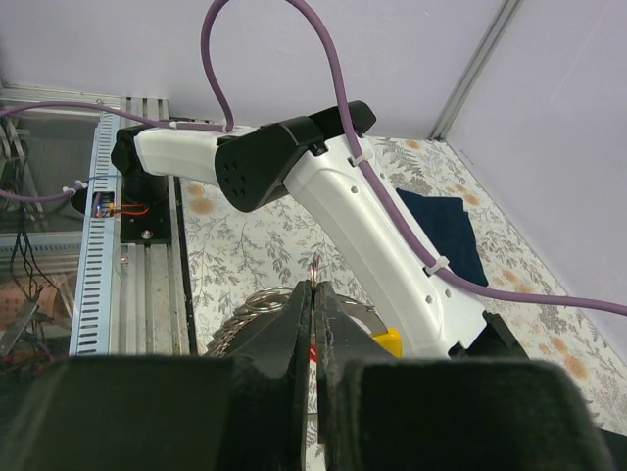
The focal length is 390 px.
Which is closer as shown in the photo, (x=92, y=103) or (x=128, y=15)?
(x=128, y=15)

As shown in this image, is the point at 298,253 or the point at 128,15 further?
the point at 128,15

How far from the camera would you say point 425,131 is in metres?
1.098

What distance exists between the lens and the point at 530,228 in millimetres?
852

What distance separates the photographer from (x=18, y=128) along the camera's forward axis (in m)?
0.691

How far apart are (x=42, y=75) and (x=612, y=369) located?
3.795 feet

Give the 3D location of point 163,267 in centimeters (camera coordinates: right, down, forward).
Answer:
(-21.7, 3.9, 54.1)

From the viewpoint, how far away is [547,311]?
0.702 meters

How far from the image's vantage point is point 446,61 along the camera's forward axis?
0.939 metres

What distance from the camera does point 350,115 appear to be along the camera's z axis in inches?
11.51

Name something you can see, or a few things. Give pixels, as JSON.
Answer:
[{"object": "yellow tag", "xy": [388, 341]}, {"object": "keyring", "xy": [243, 309]}]

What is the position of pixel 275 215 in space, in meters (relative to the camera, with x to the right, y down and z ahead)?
(-0.072, -0.043, 0.674)

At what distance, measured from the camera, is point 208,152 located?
387 mm

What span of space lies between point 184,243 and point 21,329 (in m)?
0.249

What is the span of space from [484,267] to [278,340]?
72.9cm

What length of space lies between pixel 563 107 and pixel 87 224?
89.9 cm

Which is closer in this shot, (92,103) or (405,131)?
(92,103)

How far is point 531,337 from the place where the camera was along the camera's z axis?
64.8 cm
